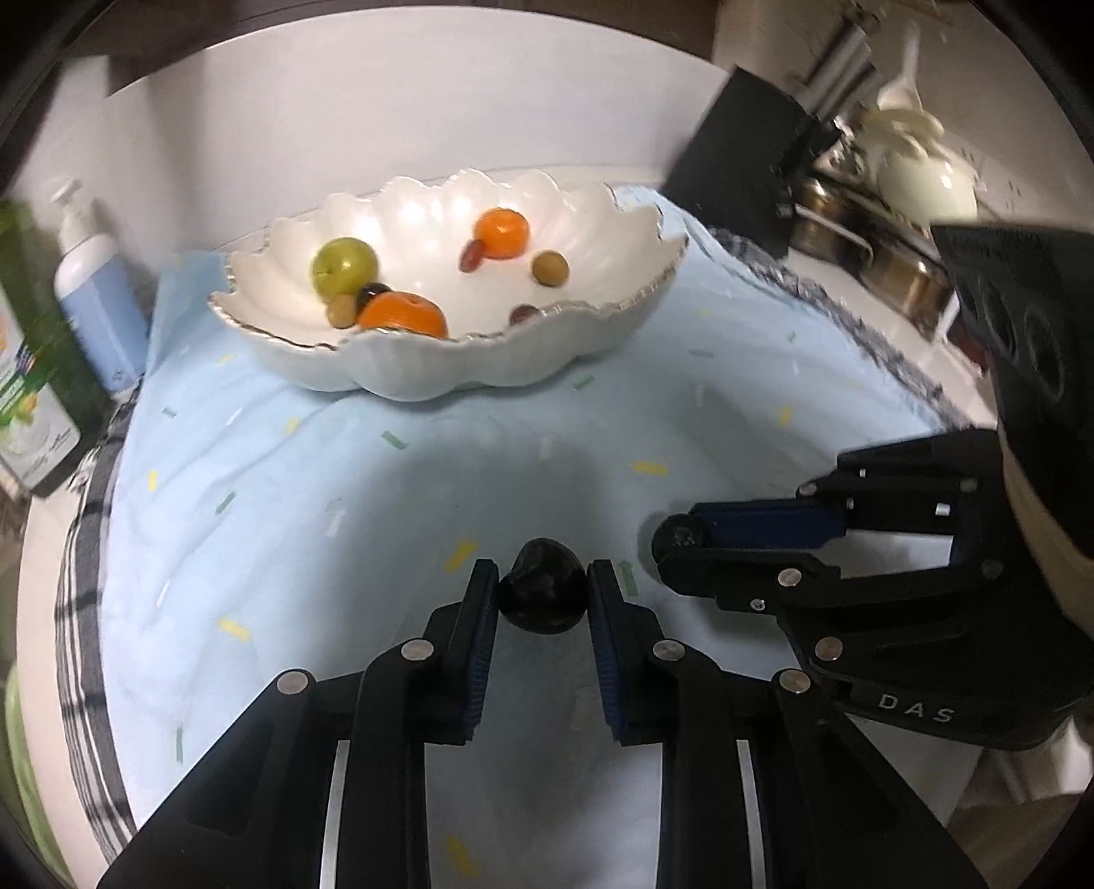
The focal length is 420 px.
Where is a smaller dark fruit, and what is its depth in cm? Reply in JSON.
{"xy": [679, 532], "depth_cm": 14.0}
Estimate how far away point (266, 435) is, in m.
0.182
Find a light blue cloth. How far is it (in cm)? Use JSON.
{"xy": [308, 513], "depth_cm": 15.7}
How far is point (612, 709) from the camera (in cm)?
7.3
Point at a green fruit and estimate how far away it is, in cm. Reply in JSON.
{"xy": [344, 265], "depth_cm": 22.7}
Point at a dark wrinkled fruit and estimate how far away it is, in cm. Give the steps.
Location: (544, 602)
Edge pixels: (522, 629), (572, 551)
Size in the image = sqrt((572 - 522)^2 + (629 - 551)^2) = 93 px
Actual size ≈ 2.7 cm
Depth = focal length * actual size / size in the image = 420 * 2.7 / 93 = 12.2 cm
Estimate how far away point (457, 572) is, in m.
0.149
